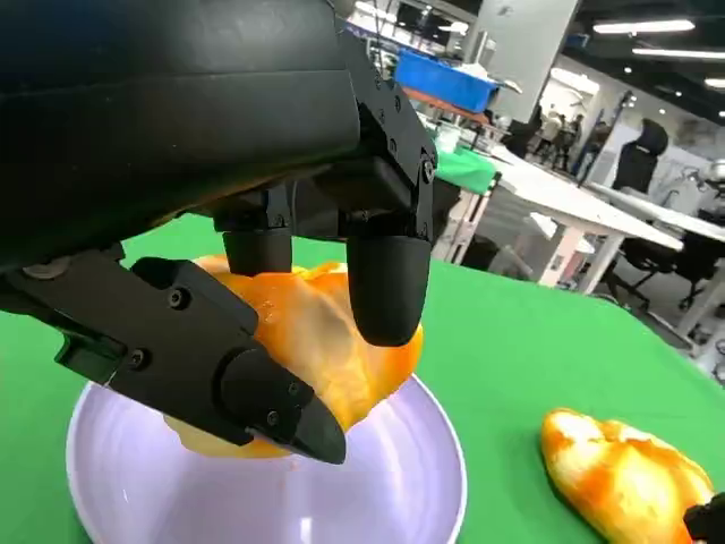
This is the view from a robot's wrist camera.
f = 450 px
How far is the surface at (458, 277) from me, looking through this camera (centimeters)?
Approximately 57.0 cm

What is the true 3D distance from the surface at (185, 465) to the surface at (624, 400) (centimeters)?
Approximately 39.0 cm

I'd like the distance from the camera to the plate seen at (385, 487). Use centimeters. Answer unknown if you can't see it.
Approximately 24.1 cm

